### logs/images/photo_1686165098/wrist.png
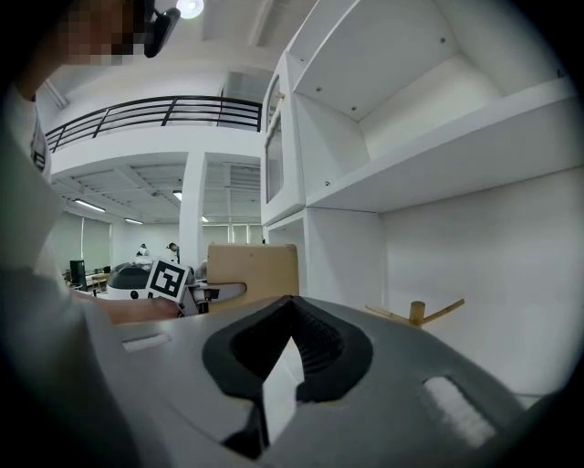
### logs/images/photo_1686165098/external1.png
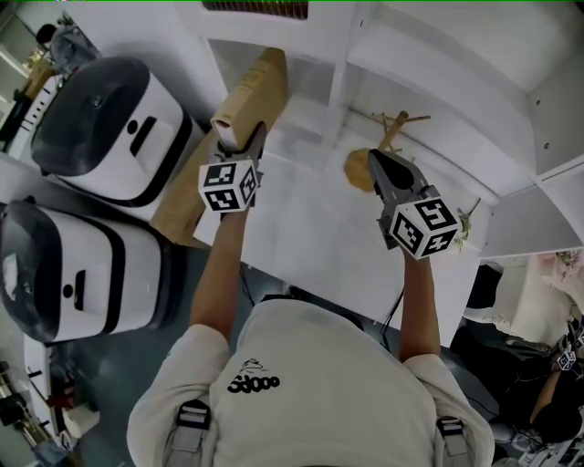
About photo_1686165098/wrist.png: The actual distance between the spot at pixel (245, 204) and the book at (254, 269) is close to 149.0 in.
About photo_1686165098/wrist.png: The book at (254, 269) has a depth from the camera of 11.7 in.
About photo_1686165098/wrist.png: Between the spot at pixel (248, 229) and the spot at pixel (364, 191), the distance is 204.8 in.
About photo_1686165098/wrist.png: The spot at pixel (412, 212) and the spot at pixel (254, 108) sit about 106.8 in from each other.
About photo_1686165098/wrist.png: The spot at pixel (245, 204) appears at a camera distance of 147.8 in.
